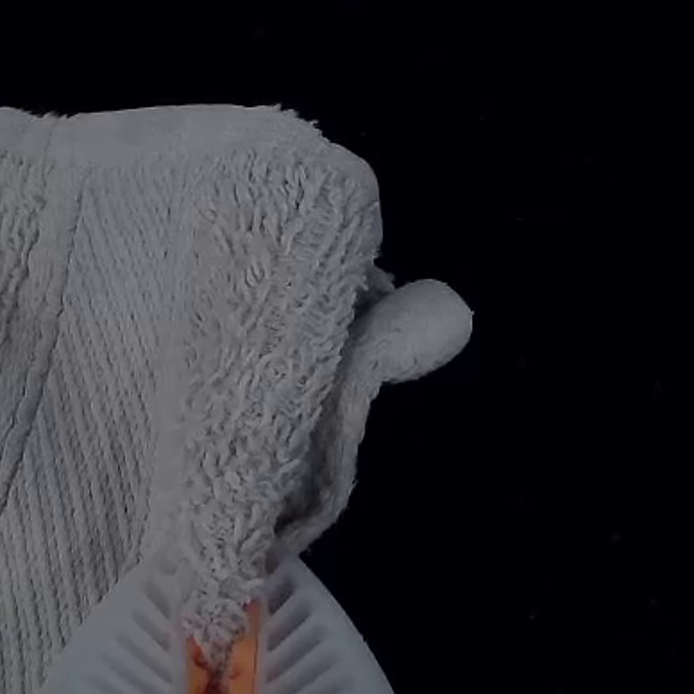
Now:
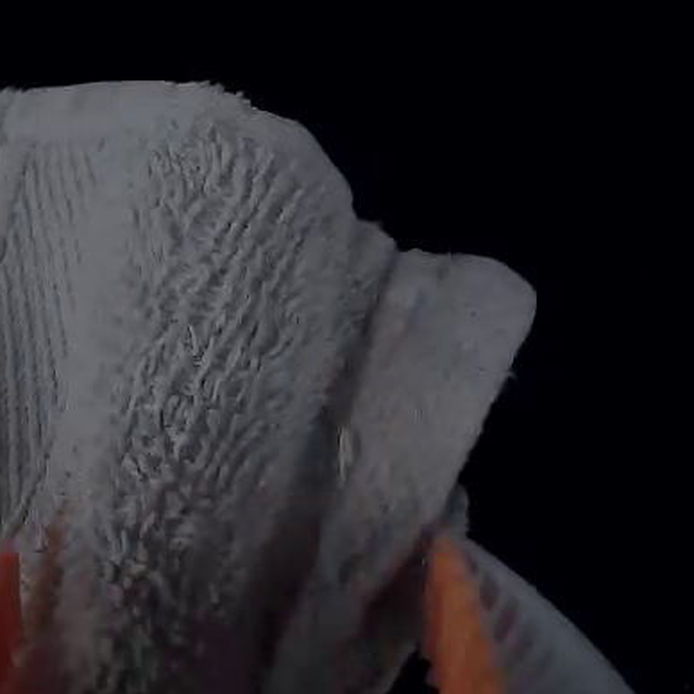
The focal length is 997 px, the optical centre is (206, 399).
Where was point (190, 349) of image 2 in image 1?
moved
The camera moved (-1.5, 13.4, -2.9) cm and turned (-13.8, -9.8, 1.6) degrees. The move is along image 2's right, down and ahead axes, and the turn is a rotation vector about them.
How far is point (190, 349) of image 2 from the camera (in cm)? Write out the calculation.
Match in image 1: it moved, so can't triangulate
Depth ≈ 12.7 cm
